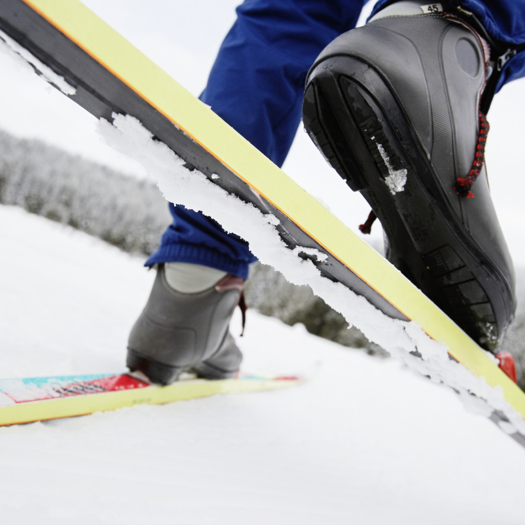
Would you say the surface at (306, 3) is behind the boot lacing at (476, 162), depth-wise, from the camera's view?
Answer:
Yes.
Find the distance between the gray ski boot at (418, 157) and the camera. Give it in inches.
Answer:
Approximately 14.1 in.
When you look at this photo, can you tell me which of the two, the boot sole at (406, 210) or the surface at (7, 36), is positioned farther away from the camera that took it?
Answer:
I think the boot sole at (406, 210).
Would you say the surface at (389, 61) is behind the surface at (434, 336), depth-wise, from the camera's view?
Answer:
No.
